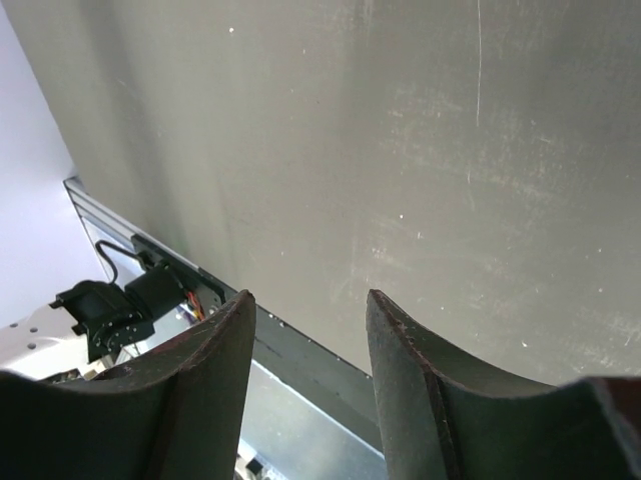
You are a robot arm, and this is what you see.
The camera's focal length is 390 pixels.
(1) Taking the spot at pixel (451, 143) as the reference, how far behind it is the spot at pixel (204, 203) in depth (m)?
Solution: 0.198 metres
(2) In the actual world, the spot at pixel (392, 452) is how far from the spot at pixel (166, 96) (m)?
Solution: 0.347 metres
(3) Give the 3D distance separating the spot at pixel (451, 143) and the spot at pixel (170, 258). Report lengths in m.
Solution: 0.429 metres
(4) What's the depth to the spot at pixel (125, 334) (m)?
Solution: 0.464 metres
(5) how about the spot at pixel (392, 452), is it farther than 0.072 metres from the camera
Solution: yes
(6) What is the distance between the spot at pixel (378, 264) and the spot at pixel (125, 334), measured point to point (m)?
Solution: 0.338 metres
(7) The spot at pixel (378, 264) or the spot at pixel (170, 258), which one's closer?
Solution: the spot at pixel (378, 264)
(8) How far away does the spot at pixel (166, 96) sit from the point where this was shot (m)?
Solution: 0.349 metres
